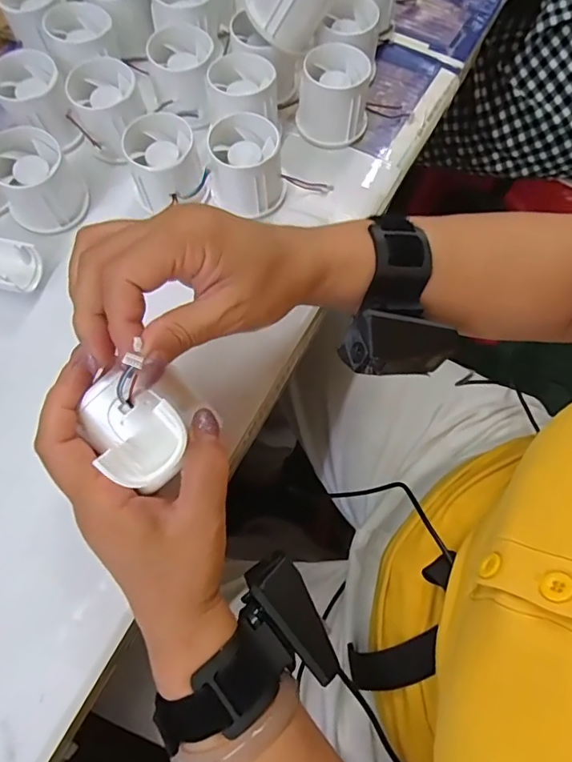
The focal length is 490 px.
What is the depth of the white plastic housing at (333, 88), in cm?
38.7
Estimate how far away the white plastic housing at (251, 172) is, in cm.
36.3
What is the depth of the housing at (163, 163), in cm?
36.3
